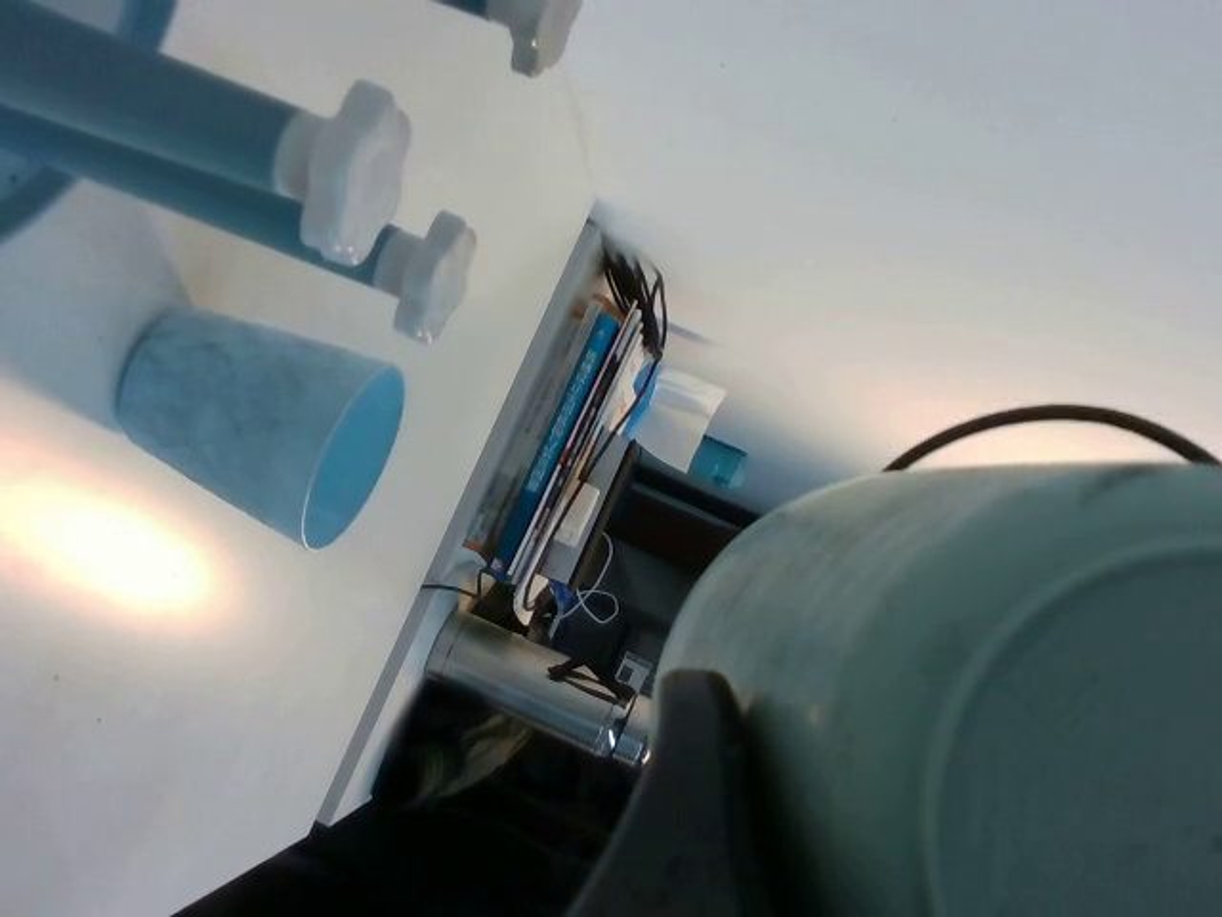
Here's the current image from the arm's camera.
The real-world width of the light blue cup seen at (273, 419) is close to 4.8cm.
Tip to tip, the light blue cup seen at (273, 419) measures about 7.4cm.
